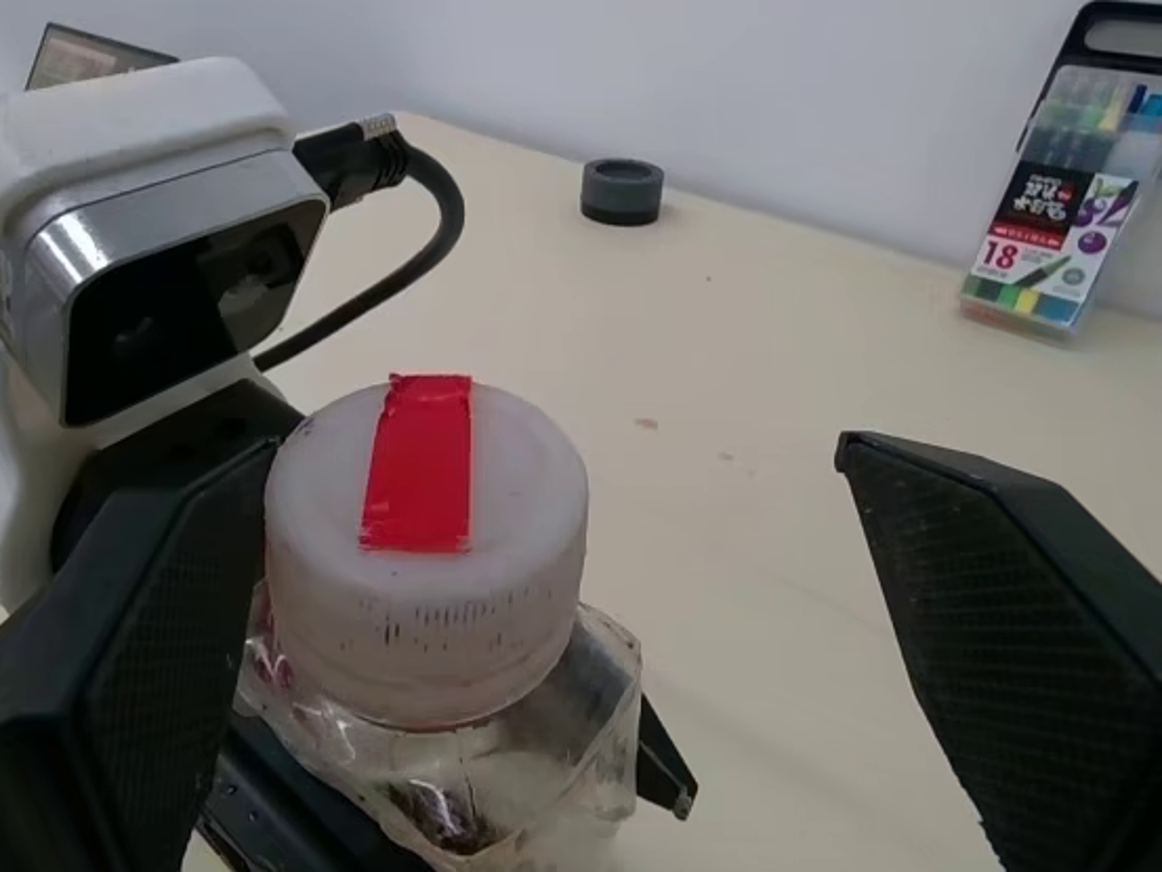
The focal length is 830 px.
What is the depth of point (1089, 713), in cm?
6.3
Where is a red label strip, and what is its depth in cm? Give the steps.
Location: (417, 505)
Endpoints: (371, 464), (470, 465)
Span in the image = √((470 - 371)² + (465 - 464)²) = 99 px
Real span ≈ 1.2 cm
Distance = focal length · real span / span in the image = 830 · 1.2 / 99 = 10.1 cm
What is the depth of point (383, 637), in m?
0.092
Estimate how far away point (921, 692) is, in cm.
8.6
